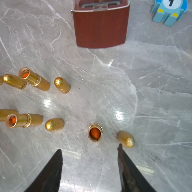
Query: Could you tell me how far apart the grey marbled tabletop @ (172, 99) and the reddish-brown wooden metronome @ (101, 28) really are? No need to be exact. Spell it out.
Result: one hundred sixty-one millimetres
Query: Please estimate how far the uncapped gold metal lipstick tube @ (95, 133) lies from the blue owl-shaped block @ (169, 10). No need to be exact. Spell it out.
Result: two hundred thirty-four millimetres
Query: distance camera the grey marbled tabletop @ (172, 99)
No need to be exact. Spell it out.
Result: one hundred eighty-four millimetres
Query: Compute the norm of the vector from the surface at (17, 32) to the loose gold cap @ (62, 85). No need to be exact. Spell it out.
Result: one hundred seventy-five millimetres
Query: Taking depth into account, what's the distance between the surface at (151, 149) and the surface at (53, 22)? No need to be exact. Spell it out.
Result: two hundred ninety millimetres
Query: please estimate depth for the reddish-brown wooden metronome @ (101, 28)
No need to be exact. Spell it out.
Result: one hundred seventy-six millimetres
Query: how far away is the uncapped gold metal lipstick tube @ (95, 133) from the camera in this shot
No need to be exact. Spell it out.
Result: one hundred twenty-five millimetres
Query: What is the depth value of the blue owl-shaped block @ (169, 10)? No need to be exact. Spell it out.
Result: one hundred ninety-five millimetres
